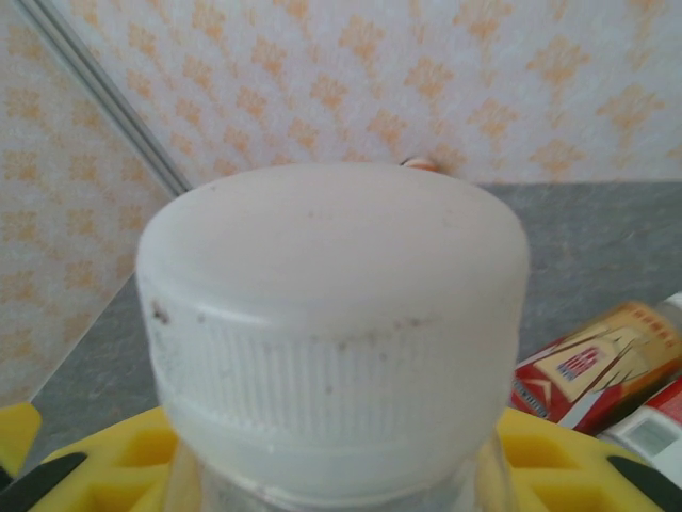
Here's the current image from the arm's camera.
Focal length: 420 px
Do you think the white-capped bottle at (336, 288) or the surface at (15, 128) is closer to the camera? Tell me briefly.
The white-capped bottle at (336, 288), I think.

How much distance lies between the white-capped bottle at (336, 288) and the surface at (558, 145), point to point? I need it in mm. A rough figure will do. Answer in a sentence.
I get 546 mm.

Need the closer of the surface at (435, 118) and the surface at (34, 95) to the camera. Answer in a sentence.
It looks like the surface at (435, 118) is nearer.

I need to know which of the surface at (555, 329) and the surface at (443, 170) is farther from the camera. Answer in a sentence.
The surface at (443, 170) is further away.

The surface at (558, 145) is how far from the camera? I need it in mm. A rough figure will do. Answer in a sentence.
I'd estimate 507 mm.

